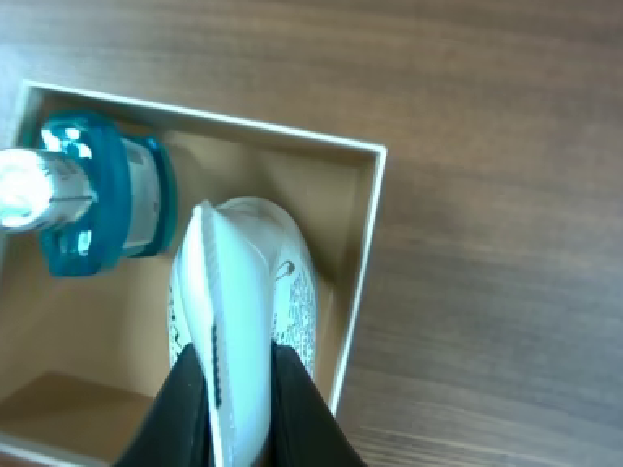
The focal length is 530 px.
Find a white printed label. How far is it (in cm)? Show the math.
Location: (138, 156)
Endpoints: (141, 146), (141, 247)
Span in the image = 247 - 146 = 101 px
Actual span ~ 5.5 cm
Depth = focal length * actual span / span in the image = 530 * 5.5 / 101 = 28.9 cm
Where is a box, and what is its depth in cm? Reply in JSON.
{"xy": [67, 342], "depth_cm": 36.2}
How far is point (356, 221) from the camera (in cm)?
34.2
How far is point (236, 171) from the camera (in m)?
0.36
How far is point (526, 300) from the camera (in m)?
0.34
